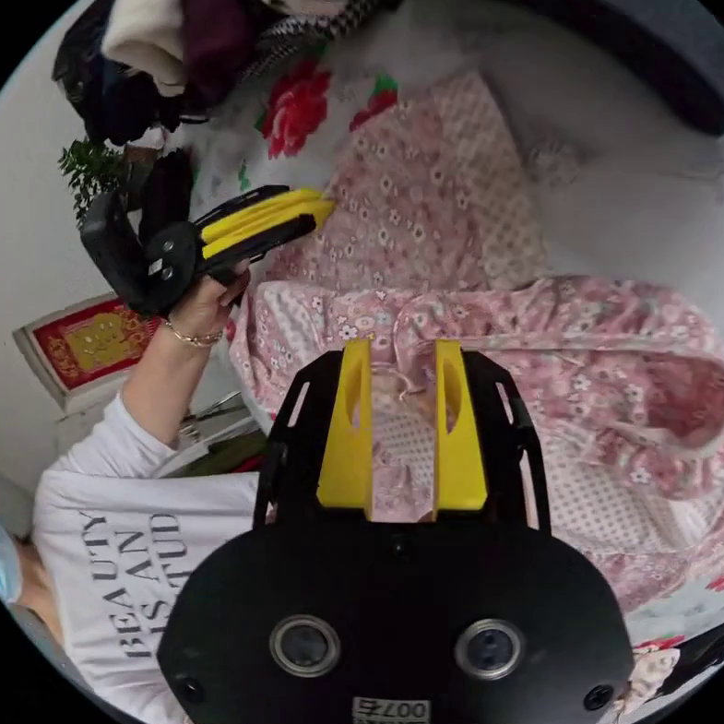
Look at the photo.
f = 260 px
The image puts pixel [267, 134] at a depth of 241 mm.
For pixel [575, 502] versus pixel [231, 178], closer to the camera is pixel [575, 502].
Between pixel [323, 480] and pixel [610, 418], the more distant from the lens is pixel [610, 418].
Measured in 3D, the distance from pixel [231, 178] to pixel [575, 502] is 560 mm.
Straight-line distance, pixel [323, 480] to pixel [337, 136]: 263 mm.
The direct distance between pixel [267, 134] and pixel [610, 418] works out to 439 mm.
